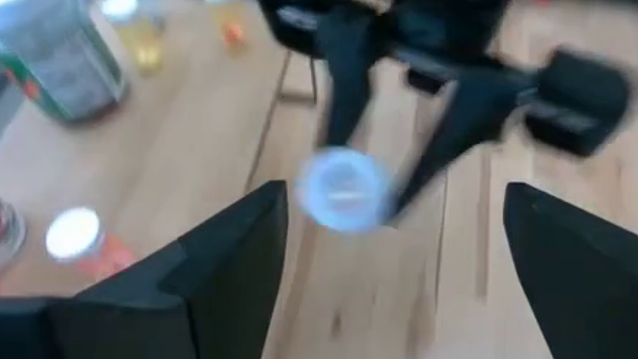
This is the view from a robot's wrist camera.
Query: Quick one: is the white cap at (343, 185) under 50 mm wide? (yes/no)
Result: yes
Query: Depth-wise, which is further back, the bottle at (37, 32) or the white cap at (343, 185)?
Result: the bottle
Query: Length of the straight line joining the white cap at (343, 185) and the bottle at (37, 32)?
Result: 227 mm
